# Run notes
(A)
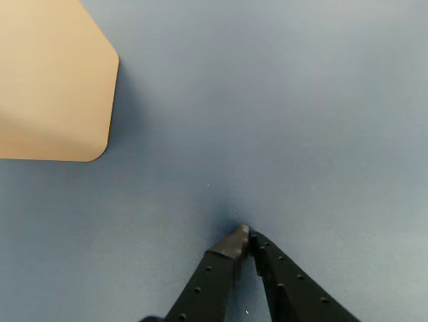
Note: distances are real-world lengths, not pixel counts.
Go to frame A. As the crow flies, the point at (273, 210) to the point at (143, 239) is 3 inches.
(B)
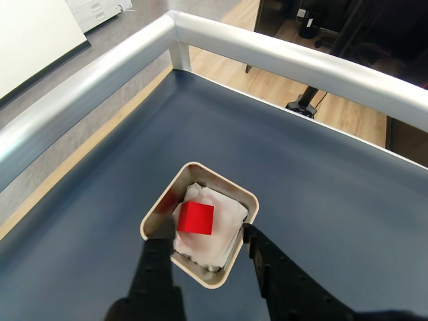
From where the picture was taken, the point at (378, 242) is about 8 inches away.
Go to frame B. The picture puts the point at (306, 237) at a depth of 8 inches.
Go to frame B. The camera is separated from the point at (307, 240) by 8 inches.
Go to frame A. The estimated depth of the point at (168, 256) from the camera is 5 inches.
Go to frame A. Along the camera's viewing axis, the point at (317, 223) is 5 inches out.
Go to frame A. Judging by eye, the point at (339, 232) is 5 inches from the camera.
